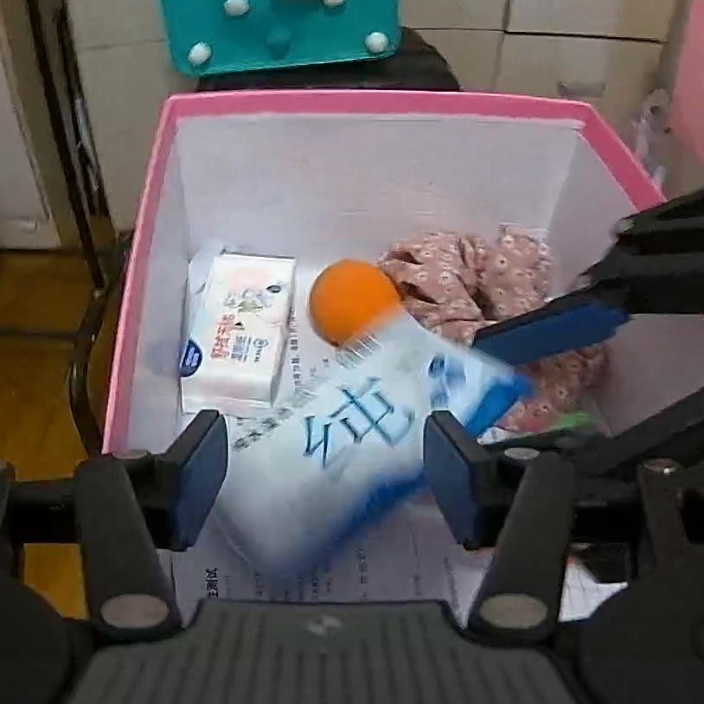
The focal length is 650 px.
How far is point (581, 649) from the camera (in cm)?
5.0
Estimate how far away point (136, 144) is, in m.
1.052
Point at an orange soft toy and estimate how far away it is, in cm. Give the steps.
Position in the image: (352, 291)
Opposite edges: (311, 324), (383, 272)
Apparent size = √((383 - 311)² + (324 - 272)²) = 89 px
Actual size ≈ 4.0 cm
Depth = focal length · actual size / apparent size = 650 · 4.0 / 89 = 29.2 cm
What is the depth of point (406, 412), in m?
0.198
